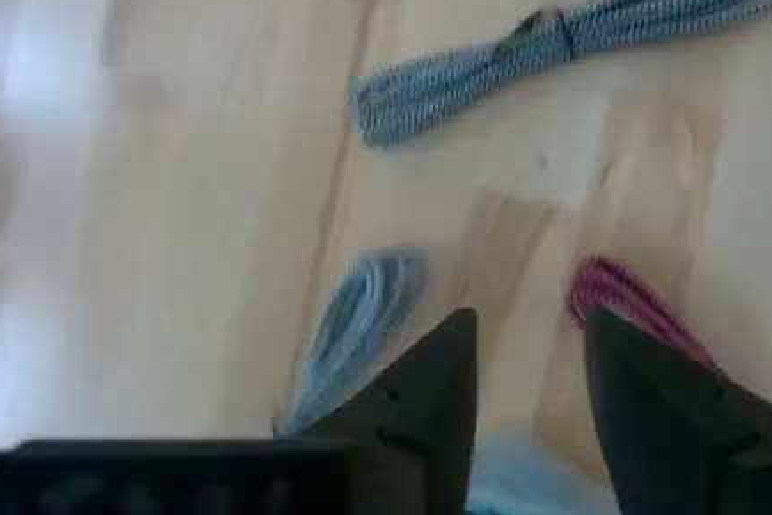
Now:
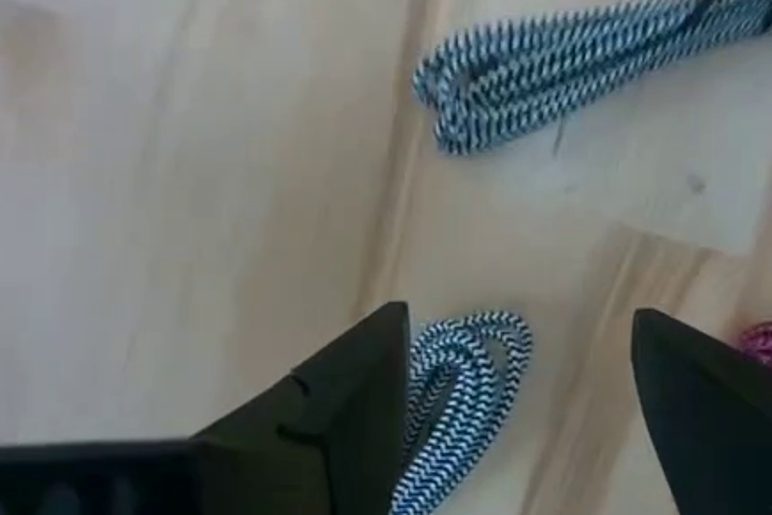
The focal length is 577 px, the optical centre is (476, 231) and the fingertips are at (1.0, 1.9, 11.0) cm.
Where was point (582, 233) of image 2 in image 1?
[462, 197]
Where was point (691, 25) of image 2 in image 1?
[502, 58]
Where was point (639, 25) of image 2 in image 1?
[467, 61]
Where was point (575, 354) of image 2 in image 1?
[460, 279]
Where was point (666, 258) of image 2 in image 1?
[522, 212]
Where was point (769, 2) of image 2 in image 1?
[563, 35]
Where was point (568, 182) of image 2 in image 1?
[451, 162]
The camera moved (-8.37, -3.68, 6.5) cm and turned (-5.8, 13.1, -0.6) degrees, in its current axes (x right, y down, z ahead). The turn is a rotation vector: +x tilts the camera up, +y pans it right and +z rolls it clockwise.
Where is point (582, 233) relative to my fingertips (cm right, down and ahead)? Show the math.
Match in image 1: (462, 197)
Lens distortion: small
With the camera's turn undone = (462, 197) rotated by (5.8, -13.1, 0.6) degrees = (327, 135)
Parallax in x = 327 − 582 = -255 px
Pixels from centre = 327 − 476 = -149 px
Depth = (focal length × move right − pixels from centre × move ahead) / parallax = (577 × (-8.37) − (-149) × 6.5) / (-255) = (-4829.49 − (-968.5)) / (-255) = -3860.99 / (-255) = 15.1 cm
Right of the camera = (x − centre x) × depth / focal length = (582 − 476) × 15.1 / 577 = 2.8 cm
Down from the camera = (y − centre y) × depth / focal length = (233 − 231) × 15.1 / 577 = 0.1 cm
From the fingertips = (right, down, depth) − fingertips = (2.8, 0.1, 15.1) − (1.0, 1.9, 11.0) = (1.8, -1.8, 4.1) cm
Between the fingers? no
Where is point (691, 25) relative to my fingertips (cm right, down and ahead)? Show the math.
Match in image 1: (502, 58)
Lens distortion: small
With the camera's turn undone = (502, 58) rotated by (5.8, -13.1, 0.6) degrees = (369, -12)
Parallax in x = 369 − 691 = -322 px
Pixels from centre = 369 − 476 = -107 px
Depth = (focal length × move right − pixels from centre × move ahead) / parallax = (577 × (-8.37) − (-107) × 6.5) / (-322) = (-4829.49 − (-695.5)) / (-322) = -4133.99 / (-322) = 12.8 cm
Right of the camera = (x − centre x) × depth / focal length = (691 − 476) × 12.8 / 577 = 4.8 cm
Down from the camera = (y − centre y) × depth / focal length = (25 − 231) × 12.8 / 577 = -4.6 cm
From the fingertips = (right, down, depth) − fingertips = (4.8, -4.6, 12.8) − (1.0, 1.9, 11.0) = (3.8, -6.5, 1.8) cm
Between the fingers? no
